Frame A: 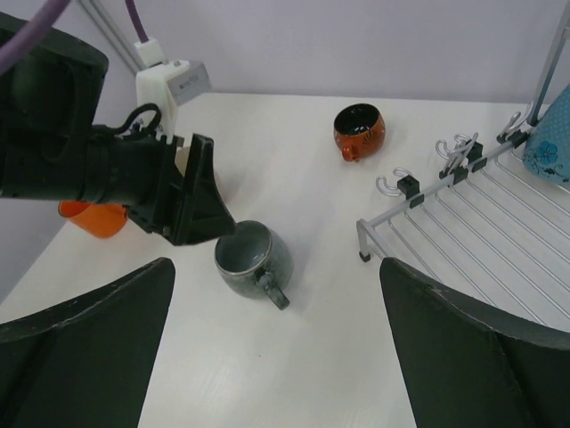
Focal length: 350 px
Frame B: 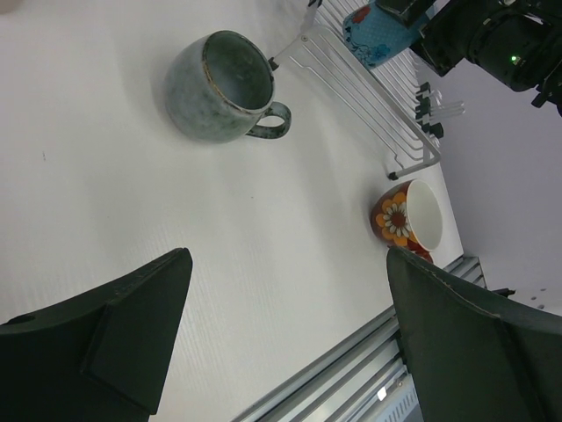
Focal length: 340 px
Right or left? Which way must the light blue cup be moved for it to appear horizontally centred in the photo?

left

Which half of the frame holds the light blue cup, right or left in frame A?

right

